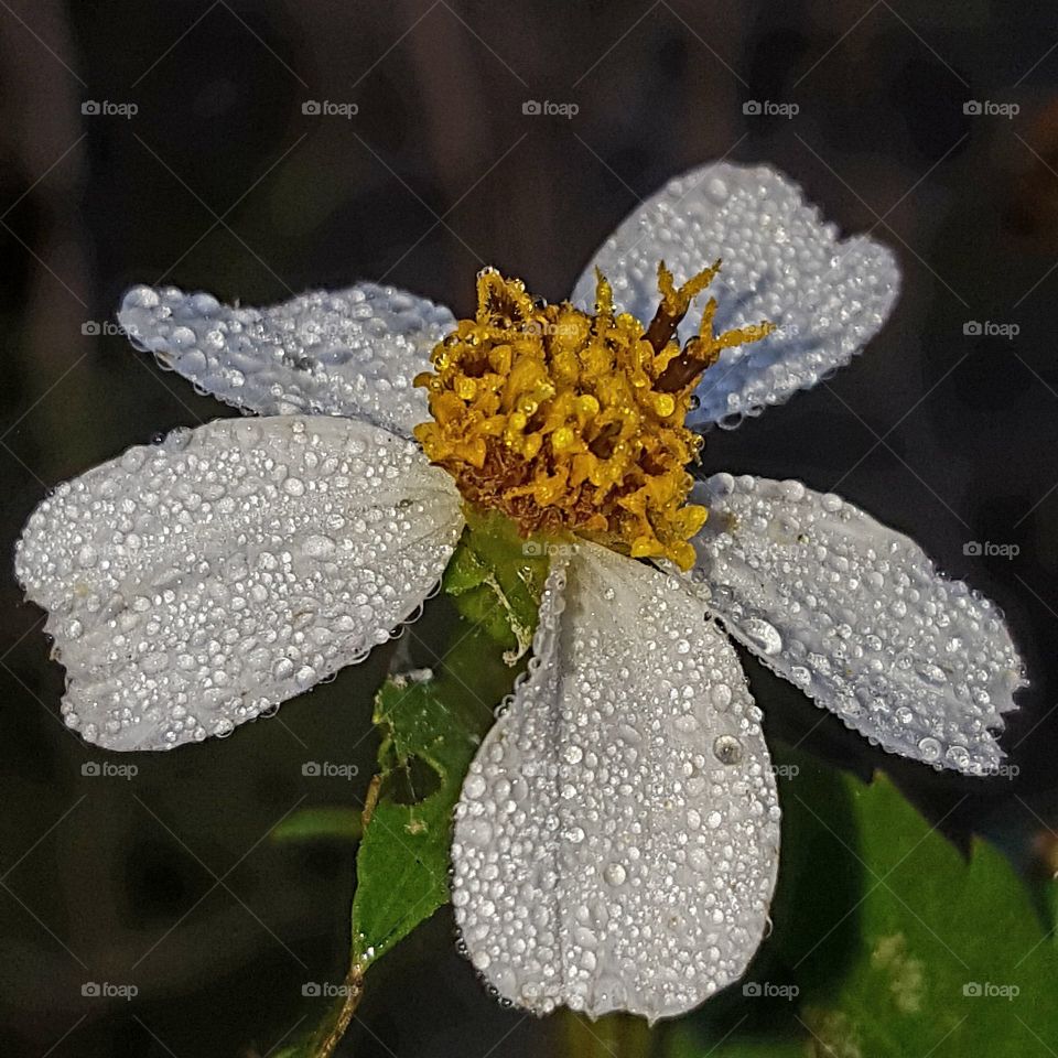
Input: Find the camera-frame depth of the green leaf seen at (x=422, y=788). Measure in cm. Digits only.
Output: 4.7
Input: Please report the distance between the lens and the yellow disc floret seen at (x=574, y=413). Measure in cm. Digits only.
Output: 4.8
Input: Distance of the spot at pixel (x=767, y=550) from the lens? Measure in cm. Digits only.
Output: 5.3
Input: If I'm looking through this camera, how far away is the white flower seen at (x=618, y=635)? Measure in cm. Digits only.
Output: 4.9
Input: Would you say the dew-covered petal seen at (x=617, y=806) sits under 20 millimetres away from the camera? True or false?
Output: false
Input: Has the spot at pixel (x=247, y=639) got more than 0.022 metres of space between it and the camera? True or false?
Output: true
